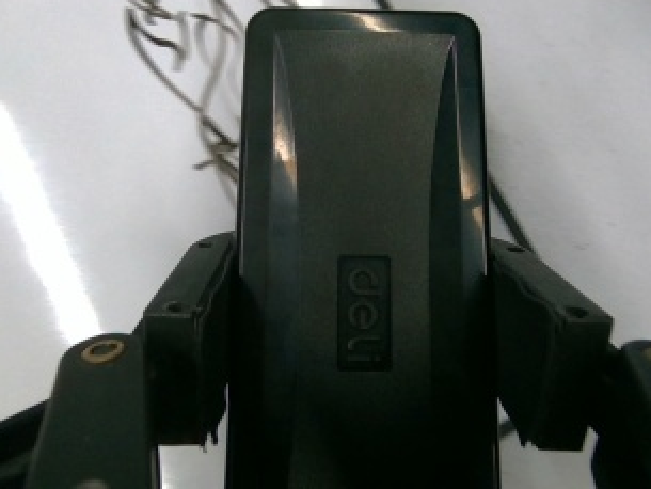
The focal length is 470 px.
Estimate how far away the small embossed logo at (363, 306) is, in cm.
7.5
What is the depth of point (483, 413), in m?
0.07
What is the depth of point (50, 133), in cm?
11.8
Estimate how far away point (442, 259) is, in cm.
7.6
